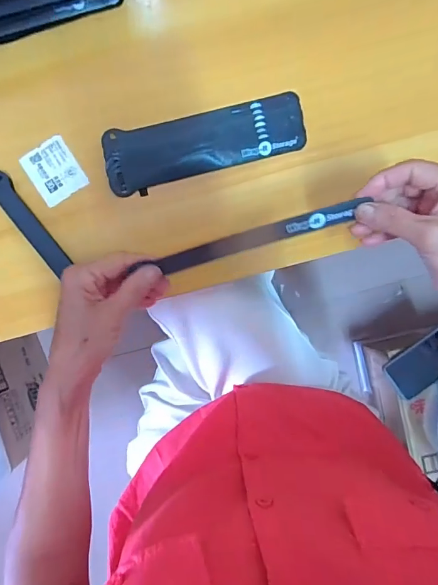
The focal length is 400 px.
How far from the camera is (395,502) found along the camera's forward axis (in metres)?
0.275

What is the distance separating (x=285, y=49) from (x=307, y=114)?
0.230ft

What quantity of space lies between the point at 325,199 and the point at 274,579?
33.3cm

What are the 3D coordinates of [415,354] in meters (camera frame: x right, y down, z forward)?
(0.348, 0.116, 0.743)

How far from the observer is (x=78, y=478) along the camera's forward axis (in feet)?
1.029

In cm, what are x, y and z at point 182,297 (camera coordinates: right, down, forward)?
(-4.2, 0.8, 43.1)

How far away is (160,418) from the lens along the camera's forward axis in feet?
1.651

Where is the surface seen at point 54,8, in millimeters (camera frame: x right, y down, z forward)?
(-165, -278, 400)

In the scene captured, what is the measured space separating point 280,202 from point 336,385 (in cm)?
22.8

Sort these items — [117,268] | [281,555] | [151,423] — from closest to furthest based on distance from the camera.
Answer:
[281,555], [117,268], [151,423]

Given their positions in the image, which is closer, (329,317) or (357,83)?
(357,83)

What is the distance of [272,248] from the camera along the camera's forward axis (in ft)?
1.485

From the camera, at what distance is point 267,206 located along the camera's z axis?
0.433 m

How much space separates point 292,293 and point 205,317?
53.6 cm

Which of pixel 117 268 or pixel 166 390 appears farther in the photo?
pixel 166 390

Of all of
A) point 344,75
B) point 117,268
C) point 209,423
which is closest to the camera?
point 117,268

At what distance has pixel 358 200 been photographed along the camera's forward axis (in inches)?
12.75

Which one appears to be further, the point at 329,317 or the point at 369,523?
the point at 329,317

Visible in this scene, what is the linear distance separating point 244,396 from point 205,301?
0.110 metres

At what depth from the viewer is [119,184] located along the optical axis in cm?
40.4

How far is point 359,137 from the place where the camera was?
0.489 metres

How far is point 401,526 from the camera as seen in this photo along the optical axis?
0.250m

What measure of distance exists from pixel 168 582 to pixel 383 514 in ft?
0.470
